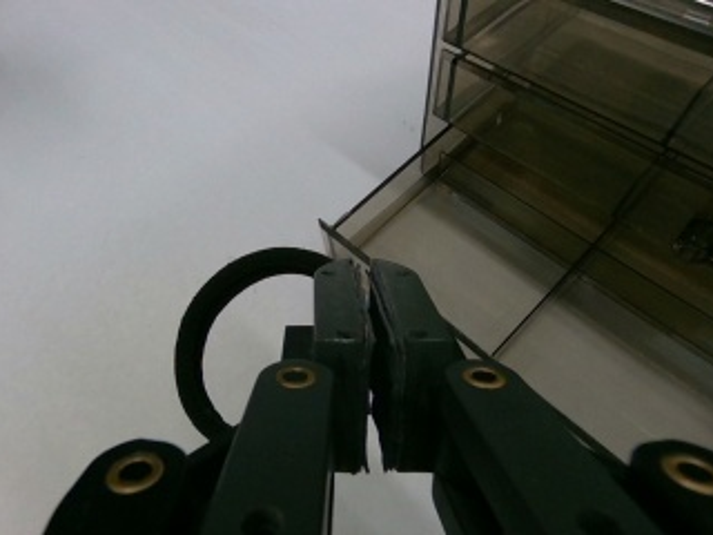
Estimate how far the lowest drawer @ (451, 257) lies from point (658, 411) in the physical scene.
Answer:
About 3.6 inches
Estimate how far point (538, 146) lies from point (466, 190) in the physical scene.
Answer:
About 2.1 inches
Estimate how far point (328, 96) lies from point (544, 132) in the physical scene.
Answer:
About 5.4 inches
Estimate how far point (88, 30) lies from point (203, 157) in the physical scene.
Answer:
About 6.6 inches
